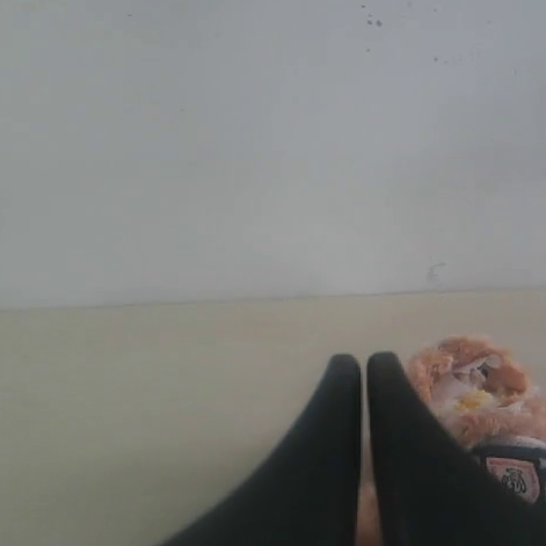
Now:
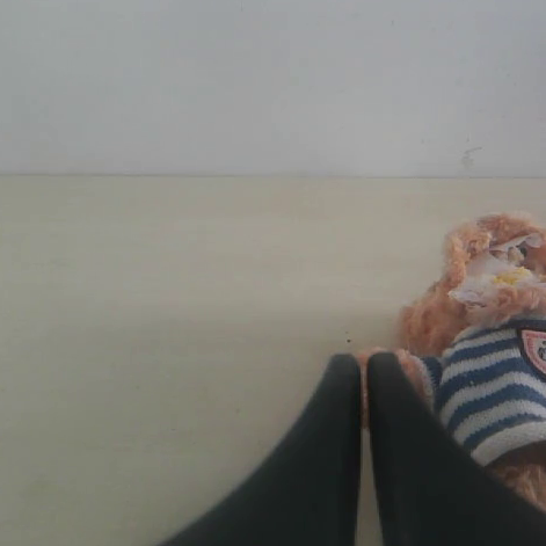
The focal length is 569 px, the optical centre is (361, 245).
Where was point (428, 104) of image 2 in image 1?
[391, 226]
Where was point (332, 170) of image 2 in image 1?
[301, 290]
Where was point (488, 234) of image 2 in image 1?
[450, 357]
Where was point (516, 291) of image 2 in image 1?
[477, 418]
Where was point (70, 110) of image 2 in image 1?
[44, 244]
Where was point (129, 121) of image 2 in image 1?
[102, 252]
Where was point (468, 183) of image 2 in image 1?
[434, 298]
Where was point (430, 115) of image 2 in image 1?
[393, 235]
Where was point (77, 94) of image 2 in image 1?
[52, 229]
